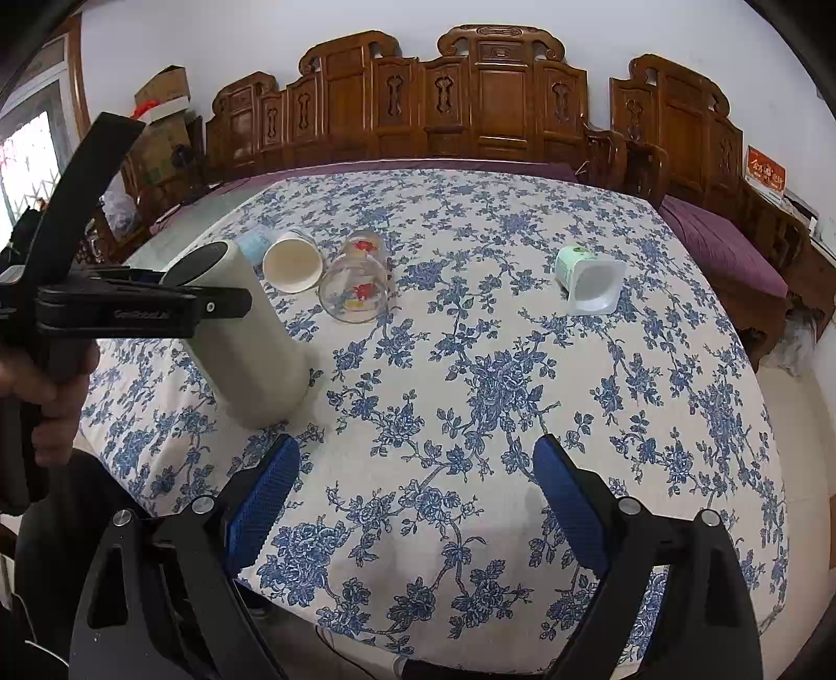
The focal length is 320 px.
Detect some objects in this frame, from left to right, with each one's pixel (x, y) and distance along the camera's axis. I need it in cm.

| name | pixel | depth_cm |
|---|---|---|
| white paper cup | [294, 263] | 35.4 |
| clear glass cup | [353, 289] | 30.6 |
| carved wooden sofa | [506, 93] | 95.1 |
| white plastic cup | [593, 283] | 27.9 |

